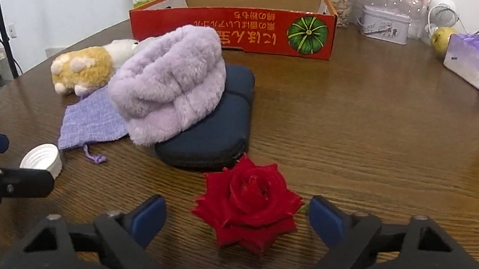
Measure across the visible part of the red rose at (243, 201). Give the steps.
True size ≈ 4.2 cm
Endpoints: (221, 171), (273, 242)
Apparent size = sqrt((273 - 221)^2 + (242 - 171)^2) = 88 px
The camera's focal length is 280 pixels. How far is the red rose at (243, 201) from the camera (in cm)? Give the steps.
Depth = focal length * true size / apparent size = 280 * 4.2 / 88 = 13.4 cm
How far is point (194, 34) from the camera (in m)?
0.19
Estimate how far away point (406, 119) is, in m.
0.26
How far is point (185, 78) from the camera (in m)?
0.18
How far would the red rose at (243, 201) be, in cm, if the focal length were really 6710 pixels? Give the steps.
Depth = focal length * true size / apparent size = 6710 * 4.2 / 88 = 320.2 cm
